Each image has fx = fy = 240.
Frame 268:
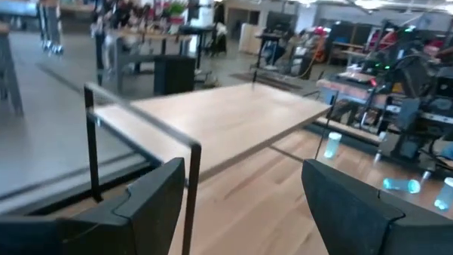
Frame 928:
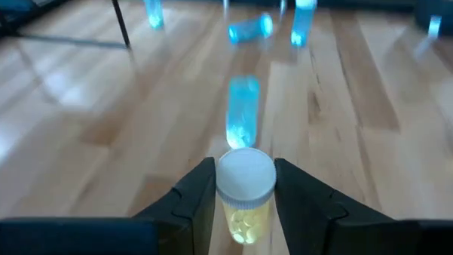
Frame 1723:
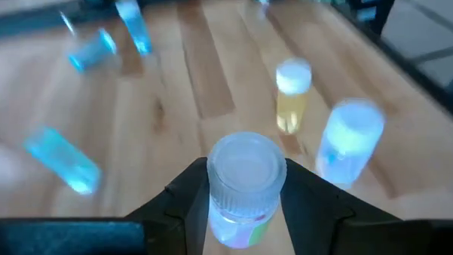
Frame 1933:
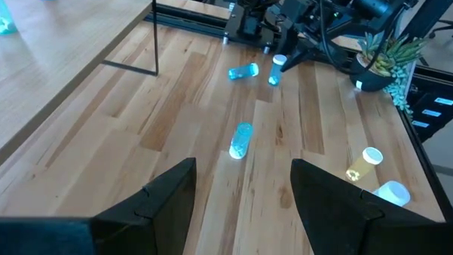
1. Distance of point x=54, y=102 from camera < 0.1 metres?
No
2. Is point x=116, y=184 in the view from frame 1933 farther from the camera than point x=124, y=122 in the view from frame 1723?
Yes
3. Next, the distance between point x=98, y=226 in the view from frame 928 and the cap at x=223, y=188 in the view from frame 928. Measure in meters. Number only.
0.066
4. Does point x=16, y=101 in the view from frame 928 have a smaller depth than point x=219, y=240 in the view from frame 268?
Yes
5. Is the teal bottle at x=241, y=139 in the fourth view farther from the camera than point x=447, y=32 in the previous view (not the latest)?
No
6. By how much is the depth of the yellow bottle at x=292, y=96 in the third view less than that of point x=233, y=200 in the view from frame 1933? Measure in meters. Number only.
0.146
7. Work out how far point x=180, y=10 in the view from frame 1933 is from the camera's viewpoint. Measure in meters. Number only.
0.651
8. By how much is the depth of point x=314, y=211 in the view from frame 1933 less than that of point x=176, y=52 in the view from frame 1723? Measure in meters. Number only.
0.253
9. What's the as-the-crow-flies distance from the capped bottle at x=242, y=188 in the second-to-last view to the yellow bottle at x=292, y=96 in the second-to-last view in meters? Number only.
0.120
